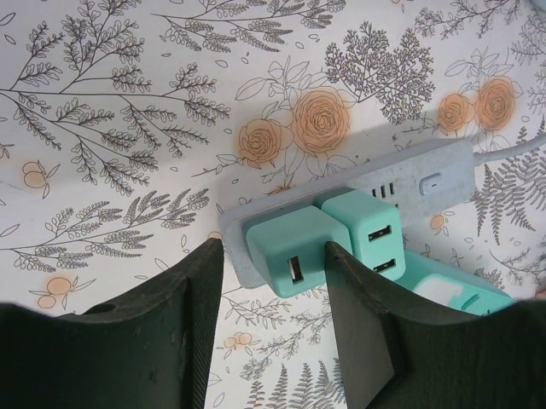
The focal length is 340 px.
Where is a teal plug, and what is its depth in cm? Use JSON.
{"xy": [285, 244], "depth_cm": 14.4}
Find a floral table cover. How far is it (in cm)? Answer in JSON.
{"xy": [158, 115], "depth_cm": 18.1}
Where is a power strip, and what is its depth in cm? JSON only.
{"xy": [427, 178], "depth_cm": 21.3}
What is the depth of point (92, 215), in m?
0.182
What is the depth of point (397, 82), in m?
0.222
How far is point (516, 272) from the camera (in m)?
0.307
